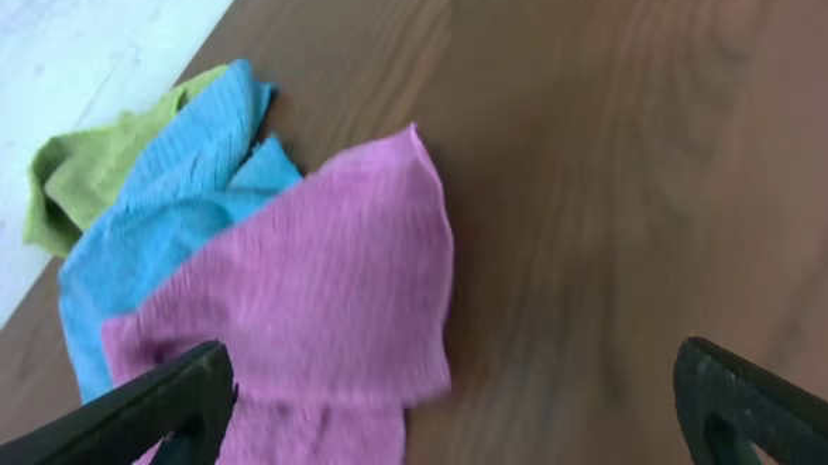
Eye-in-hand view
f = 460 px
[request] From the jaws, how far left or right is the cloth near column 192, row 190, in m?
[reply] Left by 0.171 meters.
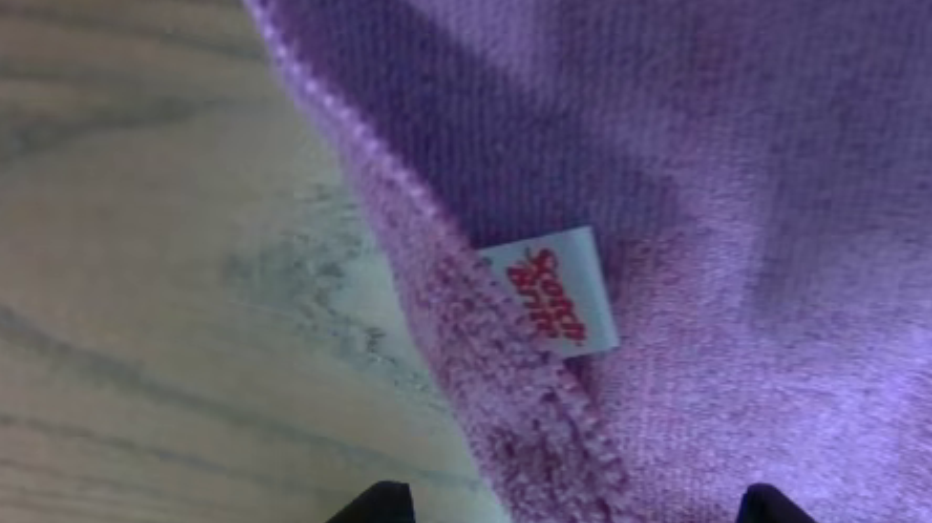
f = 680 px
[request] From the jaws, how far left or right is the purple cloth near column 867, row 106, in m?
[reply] Right by 0.045 meters.
